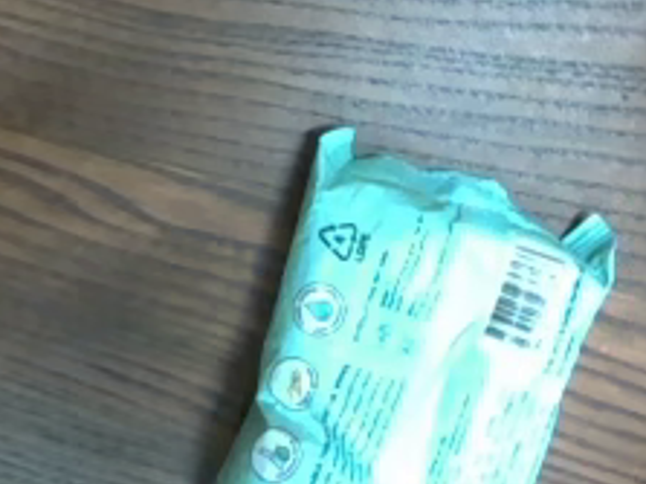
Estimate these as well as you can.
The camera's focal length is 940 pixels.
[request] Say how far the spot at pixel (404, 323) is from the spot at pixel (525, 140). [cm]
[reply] I'd say 6.0 cm.
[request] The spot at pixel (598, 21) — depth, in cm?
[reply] I'd estimate 25.0 cm.
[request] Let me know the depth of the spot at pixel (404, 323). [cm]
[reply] It's 23.4 cm away.
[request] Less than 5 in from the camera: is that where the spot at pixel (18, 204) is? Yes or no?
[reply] No
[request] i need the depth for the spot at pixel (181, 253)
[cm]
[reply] I'd say 25.1 cm.
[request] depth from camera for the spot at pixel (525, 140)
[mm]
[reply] The spot at pixel (525, 140) sits about 254 mm away.
